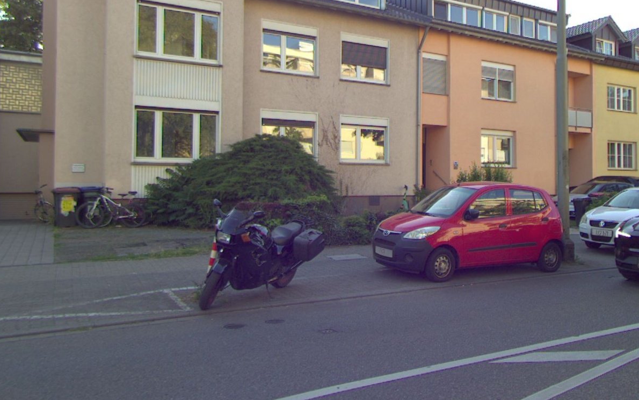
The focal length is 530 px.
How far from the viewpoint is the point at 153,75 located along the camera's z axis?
53.8ft

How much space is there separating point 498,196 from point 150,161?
11169mm

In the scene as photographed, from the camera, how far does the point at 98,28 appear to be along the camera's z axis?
54.5 ft

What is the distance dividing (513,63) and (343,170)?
34.0 feet

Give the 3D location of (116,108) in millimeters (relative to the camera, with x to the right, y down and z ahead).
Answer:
(-5930, -2592, 15985)

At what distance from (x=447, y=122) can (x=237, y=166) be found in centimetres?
1077

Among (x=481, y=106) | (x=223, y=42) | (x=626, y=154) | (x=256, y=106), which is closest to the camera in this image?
(x=223, y=42)

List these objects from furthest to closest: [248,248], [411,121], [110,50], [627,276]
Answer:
[411,121] > [110,50] > [627,276] > [248,248]

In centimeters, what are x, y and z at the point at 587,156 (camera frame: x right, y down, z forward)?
(1412, -216, 2679)

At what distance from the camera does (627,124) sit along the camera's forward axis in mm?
28075

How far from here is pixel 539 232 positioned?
906cm

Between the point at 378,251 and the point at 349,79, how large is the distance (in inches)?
510

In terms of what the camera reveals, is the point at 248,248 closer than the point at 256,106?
Yes

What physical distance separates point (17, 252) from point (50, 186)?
19.2ft

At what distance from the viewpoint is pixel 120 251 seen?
34.9 feet

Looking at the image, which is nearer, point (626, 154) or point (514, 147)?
point (514, 147)

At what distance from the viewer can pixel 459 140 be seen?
2285cm

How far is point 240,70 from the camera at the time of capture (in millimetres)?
18527

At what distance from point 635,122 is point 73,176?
28084mm

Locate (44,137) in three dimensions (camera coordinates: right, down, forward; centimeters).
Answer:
(-945, -211, 1897)

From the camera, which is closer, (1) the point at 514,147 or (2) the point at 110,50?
(2) the point at 110,50

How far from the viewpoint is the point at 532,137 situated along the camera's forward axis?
2482cm

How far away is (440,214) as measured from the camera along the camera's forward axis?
8355 mm
